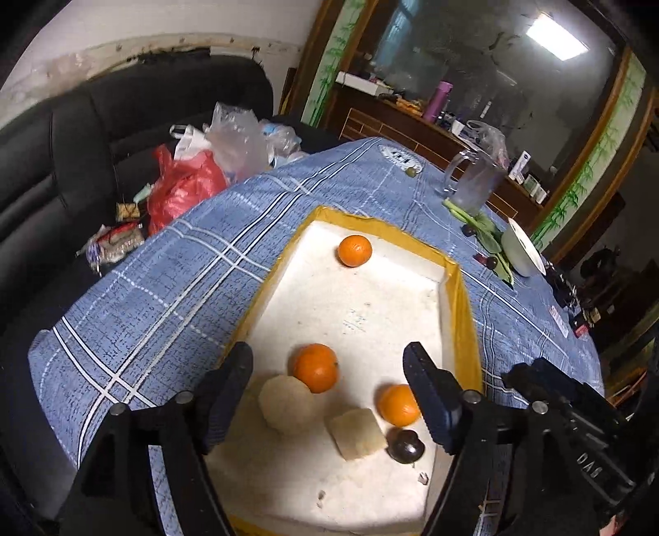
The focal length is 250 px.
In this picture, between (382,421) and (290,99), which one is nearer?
(382,421)

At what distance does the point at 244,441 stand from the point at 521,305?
17.99 inches

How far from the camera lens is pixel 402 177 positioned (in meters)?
0.500

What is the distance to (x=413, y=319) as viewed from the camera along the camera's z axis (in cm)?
25.8

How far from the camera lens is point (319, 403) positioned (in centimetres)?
17.2

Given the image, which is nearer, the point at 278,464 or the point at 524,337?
the point at 278,464

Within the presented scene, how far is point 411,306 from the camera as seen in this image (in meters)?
0.269

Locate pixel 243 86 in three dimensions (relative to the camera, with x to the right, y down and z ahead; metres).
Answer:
(-0.373, -0.843, 0.835)

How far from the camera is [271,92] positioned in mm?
1012

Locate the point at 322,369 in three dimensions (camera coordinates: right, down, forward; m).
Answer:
(-0.004, 0.061, 0.161)

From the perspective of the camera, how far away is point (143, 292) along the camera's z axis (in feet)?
0.539

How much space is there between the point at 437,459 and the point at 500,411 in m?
0.149

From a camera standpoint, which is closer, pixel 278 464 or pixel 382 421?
pixel 278 464

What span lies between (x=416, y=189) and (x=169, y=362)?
0.521 metres

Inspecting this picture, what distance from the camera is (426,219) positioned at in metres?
0.413

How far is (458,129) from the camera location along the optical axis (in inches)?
37.90

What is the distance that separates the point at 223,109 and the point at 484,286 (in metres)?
0.774

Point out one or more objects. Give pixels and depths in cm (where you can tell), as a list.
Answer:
- white foam tray (370, 313): 24.5 cm
- blue plaid cloth (173, 280): 18.2 cm
- dark plum (405, 446): 15.0 cm
- clear pitcher (474, 181)
